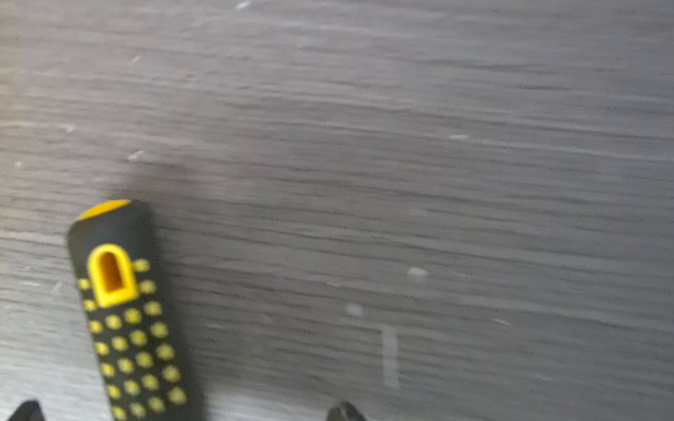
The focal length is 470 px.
* **the surface at (464,256) or the screwdriver seen at (134,351) farther away:** The surface at (464,256).
* **lens-to-surface at (554,81) distance:** 17 cm.
* **the table seen at (487,62) depth:** 16 cm.
* **the surface at (496,384) depth from viewpoint:** 16 cm.
* **farther object (the surface at (35,138) | the surface at (584,5)):** The surface at (584,5).
* **viewer distance to the surface at (459,122):** 16 cm.
